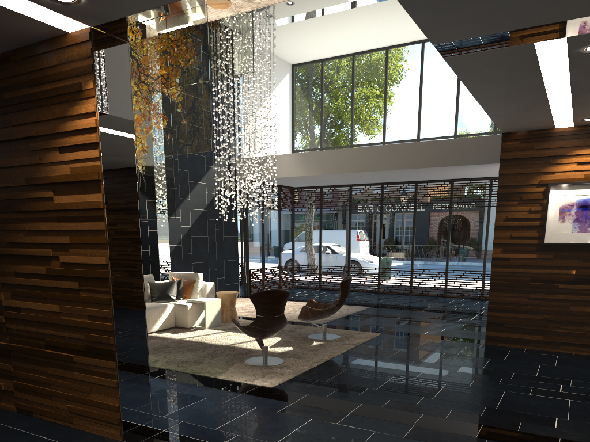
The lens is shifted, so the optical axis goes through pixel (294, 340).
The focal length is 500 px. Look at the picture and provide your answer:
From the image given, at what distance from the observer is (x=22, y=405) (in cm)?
424

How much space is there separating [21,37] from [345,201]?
1039 centimetres

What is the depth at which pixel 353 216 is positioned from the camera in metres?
13.1

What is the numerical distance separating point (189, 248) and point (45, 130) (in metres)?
7.01

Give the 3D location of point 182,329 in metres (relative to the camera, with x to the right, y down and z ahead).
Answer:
(-1.83, -0.17, 8.05)

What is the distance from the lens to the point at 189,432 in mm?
3883

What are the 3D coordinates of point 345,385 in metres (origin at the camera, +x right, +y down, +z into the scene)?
(0.52, 0.46, 5.10)

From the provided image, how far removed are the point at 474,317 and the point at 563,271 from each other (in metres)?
2.99

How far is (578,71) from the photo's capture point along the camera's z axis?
3.99 m

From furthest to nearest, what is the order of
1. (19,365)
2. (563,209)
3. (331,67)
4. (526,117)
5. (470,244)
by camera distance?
(331,67) → (470,244) → (563,209) → (526,117) → (19,365)

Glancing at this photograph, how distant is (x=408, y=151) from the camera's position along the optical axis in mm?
9879

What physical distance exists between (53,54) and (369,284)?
1048cm

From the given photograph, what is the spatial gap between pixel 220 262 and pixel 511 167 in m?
6.75

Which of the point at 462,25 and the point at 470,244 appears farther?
the point at 470,244

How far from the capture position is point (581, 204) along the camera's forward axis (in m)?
6.11

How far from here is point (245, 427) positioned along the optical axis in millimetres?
3986

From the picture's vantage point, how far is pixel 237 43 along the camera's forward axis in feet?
13.2

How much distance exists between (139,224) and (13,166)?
3.53 ft

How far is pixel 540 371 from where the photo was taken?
221 inches

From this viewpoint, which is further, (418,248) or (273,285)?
(273,285)

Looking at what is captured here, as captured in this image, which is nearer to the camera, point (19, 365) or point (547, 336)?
point (19, 365)

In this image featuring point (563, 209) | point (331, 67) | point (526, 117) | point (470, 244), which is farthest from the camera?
point (331, 67)

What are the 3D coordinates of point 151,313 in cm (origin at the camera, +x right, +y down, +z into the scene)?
(-221, -40, 763)
